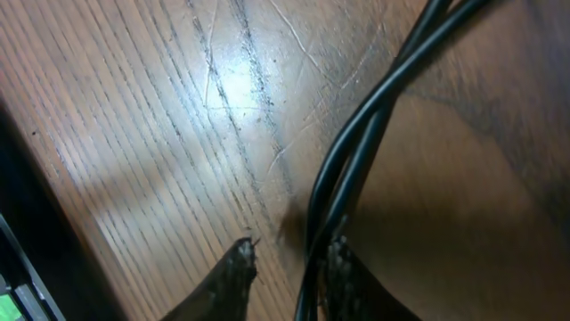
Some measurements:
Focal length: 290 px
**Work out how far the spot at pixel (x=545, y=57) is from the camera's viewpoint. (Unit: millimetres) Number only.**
71

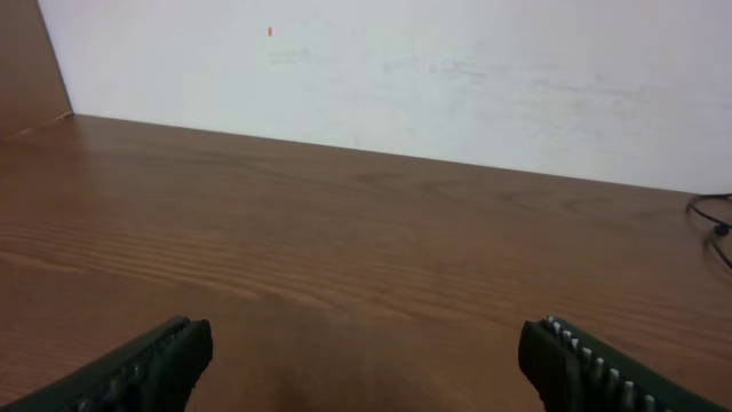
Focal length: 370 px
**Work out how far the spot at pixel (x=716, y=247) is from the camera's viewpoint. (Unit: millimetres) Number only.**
468

